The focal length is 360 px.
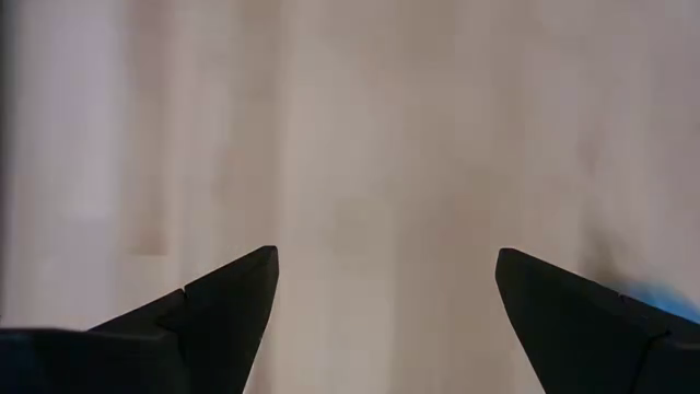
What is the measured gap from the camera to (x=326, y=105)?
0.288m

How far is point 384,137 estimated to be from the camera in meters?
0.284

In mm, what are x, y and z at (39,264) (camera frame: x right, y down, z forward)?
(-267, 54, 298)

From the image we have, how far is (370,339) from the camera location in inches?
10.99

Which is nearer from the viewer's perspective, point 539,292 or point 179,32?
point 539,292

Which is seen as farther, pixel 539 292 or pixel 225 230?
pixel 225 230

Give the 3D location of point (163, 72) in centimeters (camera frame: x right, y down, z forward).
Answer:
(-16.1, -10.9, 29.8)

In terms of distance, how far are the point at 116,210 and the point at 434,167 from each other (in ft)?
0.876

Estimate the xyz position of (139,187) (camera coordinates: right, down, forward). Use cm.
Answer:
(-18.0, -1.1, 29.6)

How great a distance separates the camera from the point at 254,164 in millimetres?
290

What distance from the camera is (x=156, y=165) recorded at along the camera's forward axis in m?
0.296

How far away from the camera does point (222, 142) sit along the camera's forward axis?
293 mm

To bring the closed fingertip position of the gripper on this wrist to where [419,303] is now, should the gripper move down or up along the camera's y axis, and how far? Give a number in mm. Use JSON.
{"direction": "down", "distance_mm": 62}

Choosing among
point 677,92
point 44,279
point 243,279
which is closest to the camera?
point 243,279

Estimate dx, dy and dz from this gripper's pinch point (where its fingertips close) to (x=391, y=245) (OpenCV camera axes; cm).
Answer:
(2.0, 1.6, 17.1)

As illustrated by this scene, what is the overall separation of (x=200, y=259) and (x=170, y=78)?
0.510 feet

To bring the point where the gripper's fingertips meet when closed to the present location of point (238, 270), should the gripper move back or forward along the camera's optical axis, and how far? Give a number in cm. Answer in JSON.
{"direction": "back", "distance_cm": 2.5}

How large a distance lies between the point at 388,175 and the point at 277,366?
0.177m

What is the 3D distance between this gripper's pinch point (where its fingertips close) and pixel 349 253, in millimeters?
175

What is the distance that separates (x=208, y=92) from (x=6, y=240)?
0.705ft

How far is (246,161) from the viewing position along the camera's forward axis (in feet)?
0.954

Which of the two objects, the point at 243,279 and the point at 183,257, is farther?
the point at 183,257

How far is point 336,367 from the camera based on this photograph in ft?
0.919

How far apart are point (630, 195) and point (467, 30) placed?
0.594 feet

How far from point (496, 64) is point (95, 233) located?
1.178 feet

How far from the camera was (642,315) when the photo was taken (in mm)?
64

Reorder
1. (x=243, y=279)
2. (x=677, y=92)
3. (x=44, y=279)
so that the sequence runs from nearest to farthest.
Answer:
(x=243, y=279) → (x=677, y=92) → (x=44, y=279)
